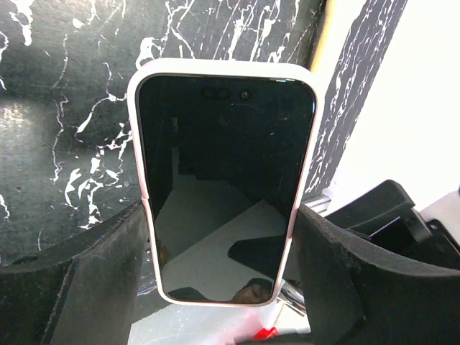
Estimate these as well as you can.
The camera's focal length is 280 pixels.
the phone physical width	7 centimetres
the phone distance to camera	11 centimetres
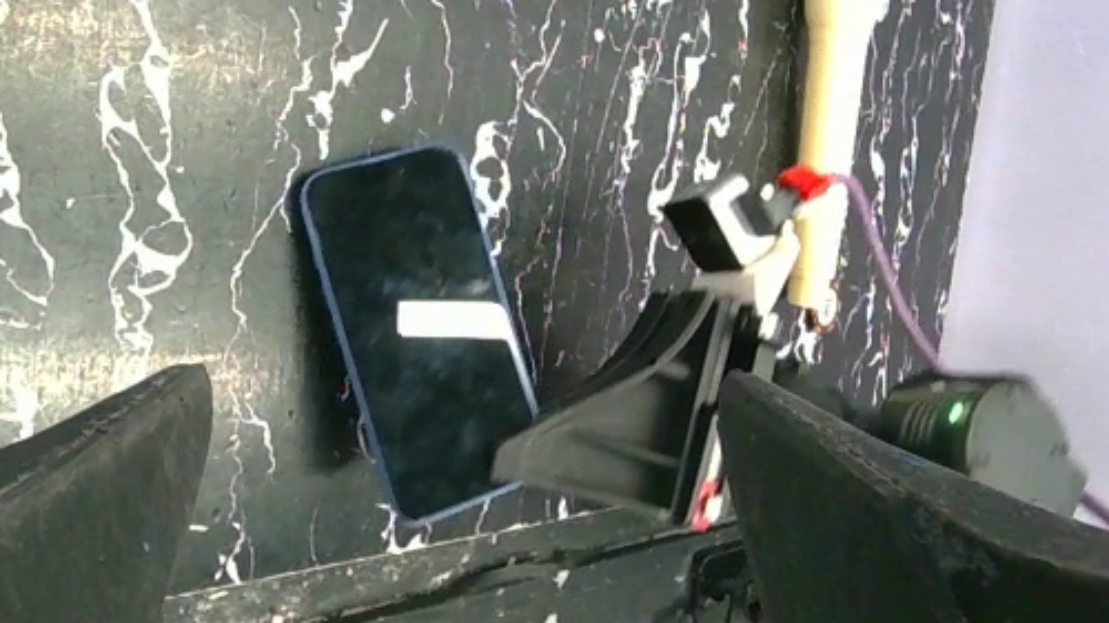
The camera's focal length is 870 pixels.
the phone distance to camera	35 centimetres
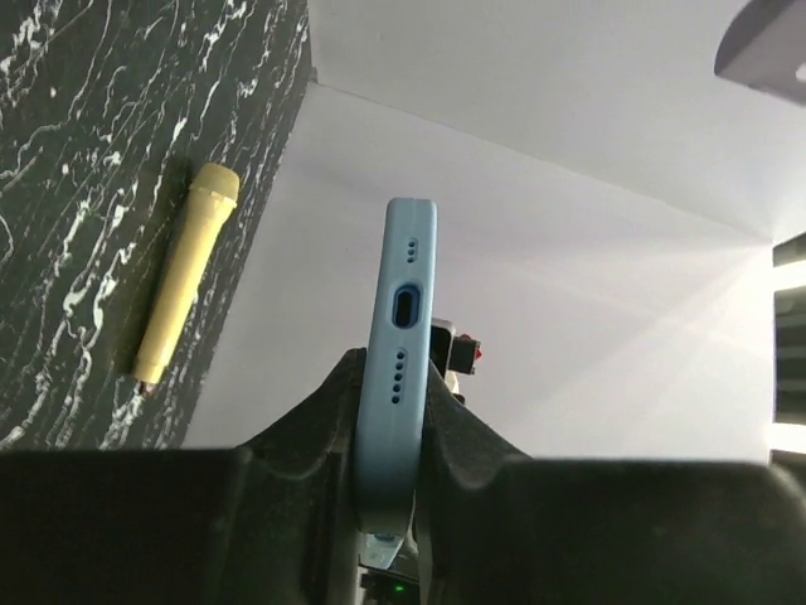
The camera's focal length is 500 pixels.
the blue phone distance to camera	9 centimetres
